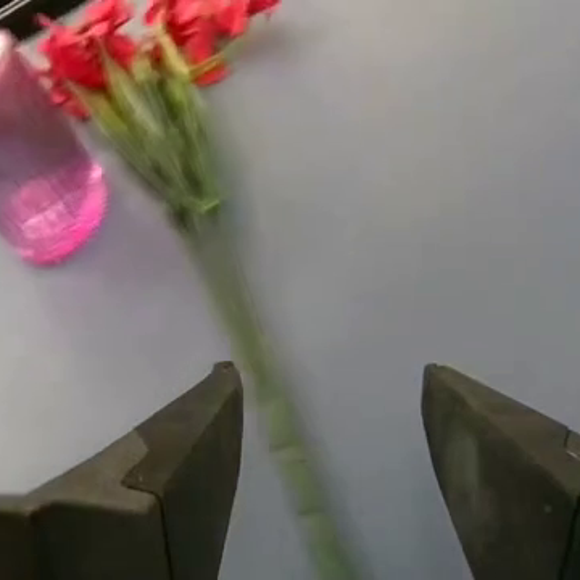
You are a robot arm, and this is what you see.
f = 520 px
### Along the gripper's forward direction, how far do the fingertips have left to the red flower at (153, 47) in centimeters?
18.8 cm from the fingertips.

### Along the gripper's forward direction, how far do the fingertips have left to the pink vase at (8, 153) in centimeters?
9.0 cm from the fingertips.

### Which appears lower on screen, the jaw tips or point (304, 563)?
In the camera image, point (304, 563) appears lower than the jaw tips.

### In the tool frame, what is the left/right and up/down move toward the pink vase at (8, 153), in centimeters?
Shift 10.8 cm left and 4.0 cm up.

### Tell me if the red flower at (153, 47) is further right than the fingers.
No.

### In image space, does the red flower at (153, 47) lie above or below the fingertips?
In the photo, the red flower at (153, 47) is above the fingertips.

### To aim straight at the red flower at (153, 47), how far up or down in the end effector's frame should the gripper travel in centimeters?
8.3 cm up relative to the gripper axis.

